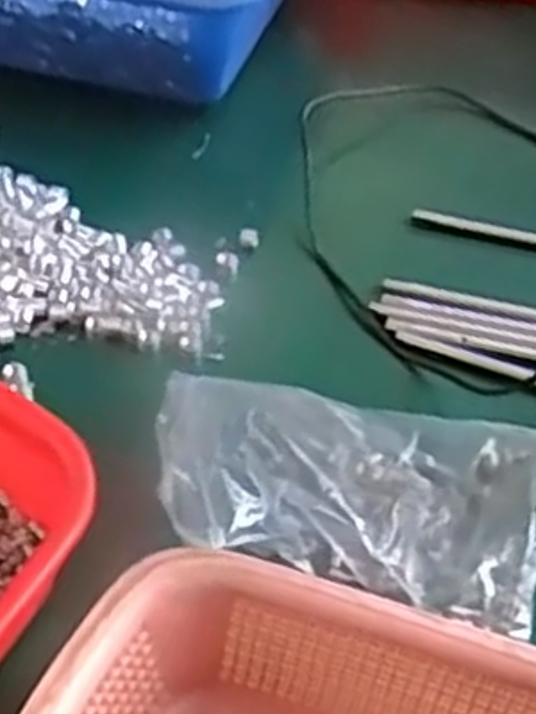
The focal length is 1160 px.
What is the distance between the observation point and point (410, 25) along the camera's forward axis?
2.892 ft

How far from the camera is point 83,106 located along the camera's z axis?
0.80 metres

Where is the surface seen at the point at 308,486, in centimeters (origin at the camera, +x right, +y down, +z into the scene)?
(1.8, 5.8, 51.5)

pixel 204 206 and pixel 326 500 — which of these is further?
pixel 204 206

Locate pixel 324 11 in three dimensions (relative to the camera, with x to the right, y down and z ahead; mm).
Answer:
(38, -250, 886)

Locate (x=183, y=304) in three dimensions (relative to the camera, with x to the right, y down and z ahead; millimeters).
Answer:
(-48, -29, 649)

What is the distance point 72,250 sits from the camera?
671 mm

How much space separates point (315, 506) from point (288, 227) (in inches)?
9.08

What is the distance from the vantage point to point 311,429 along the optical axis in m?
0.58

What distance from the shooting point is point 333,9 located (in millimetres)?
888

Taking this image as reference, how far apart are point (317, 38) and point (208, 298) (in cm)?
29.0

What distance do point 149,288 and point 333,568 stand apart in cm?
20.9

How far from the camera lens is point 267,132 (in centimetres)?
77.4

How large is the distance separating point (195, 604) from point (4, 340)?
0.813 ft

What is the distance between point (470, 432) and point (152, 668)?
22.6 centimetres

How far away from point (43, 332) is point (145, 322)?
0.06m

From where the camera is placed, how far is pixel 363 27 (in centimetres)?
87.6

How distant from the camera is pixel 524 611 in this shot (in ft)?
1.67

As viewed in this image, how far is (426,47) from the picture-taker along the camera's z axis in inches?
34.00
